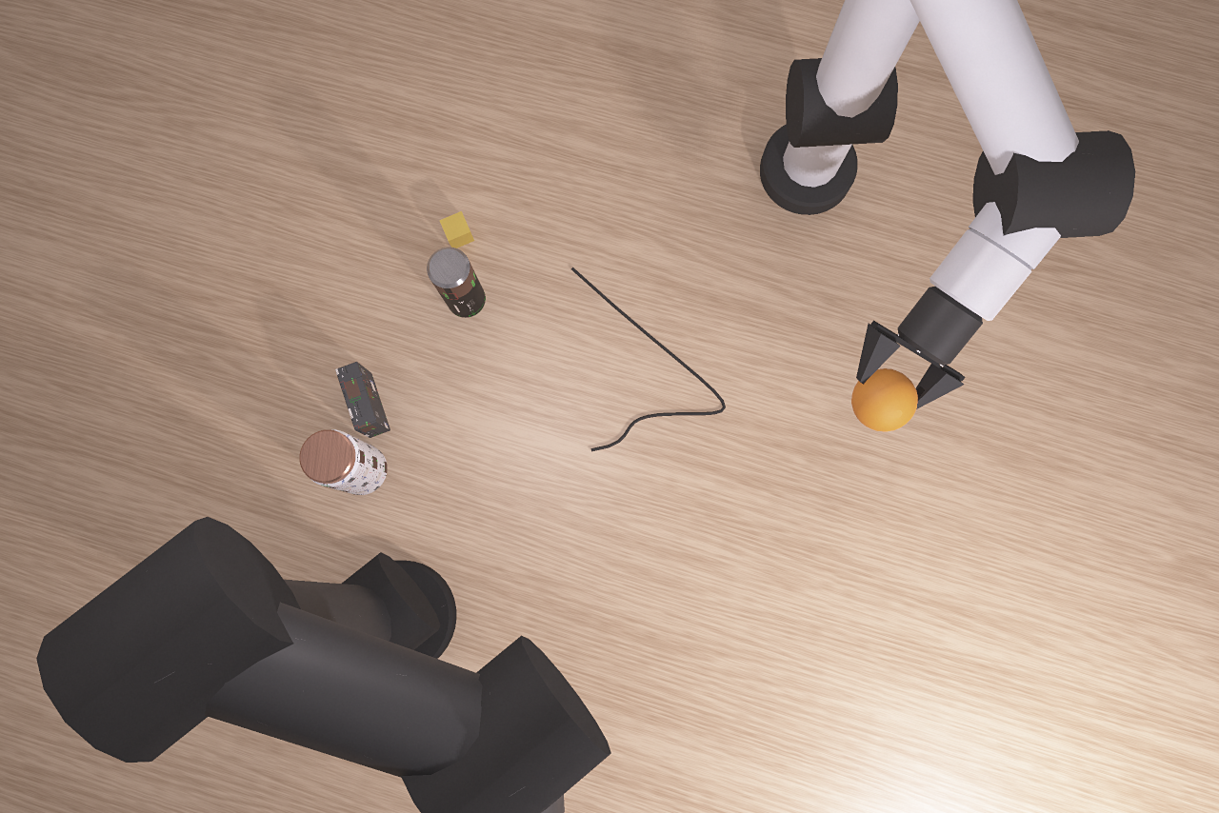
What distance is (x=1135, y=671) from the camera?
1.08 metres

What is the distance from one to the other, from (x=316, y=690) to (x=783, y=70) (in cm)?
104.8

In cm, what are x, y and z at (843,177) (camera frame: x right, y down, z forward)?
(31.8, -31.2, 116.9)

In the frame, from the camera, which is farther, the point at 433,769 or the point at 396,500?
the point at 396,500

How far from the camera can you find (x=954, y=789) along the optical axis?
1057mm

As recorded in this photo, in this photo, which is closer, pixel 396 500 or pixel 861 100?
pixel 861 100

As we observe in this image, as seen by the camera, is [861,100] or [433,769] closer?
[433,769]

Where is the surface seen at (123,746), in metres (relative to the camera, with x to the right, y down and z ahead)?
(-0.299, 0.210, 0.529)

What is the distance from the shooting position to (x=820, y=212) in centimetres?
119.0

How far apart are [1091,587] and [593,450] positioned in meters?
0.66

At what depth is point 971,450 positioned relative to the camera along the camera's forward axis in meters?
1.13

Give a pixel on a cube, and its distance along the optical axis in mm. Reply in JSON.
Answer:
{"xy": [456, 230], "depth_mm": 1163}

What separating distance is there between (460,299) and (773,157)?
46.9cm

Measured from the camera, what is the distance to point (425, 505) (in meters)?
1.13

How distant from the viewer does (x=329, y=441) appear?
3.265ft

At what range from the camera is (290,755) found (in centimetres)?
107.3

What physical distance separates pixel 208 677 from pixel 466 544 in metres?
0.59

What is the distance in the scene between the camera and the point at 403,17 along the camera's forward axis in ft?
4.13
